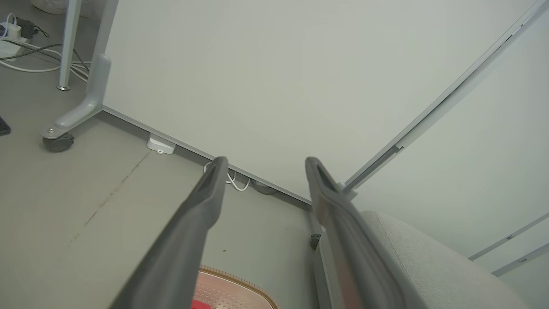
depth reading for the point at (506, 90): 26.5 inches.
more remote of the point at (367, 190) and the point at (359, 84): The point at (367, 190).
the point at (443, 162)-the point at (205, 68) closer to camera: The point at (205, 68).
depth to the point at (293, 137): 30.0 inches.
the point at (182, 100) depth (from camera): 26.5 inches.
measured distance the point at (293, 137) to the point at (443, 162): 25.0 inches.
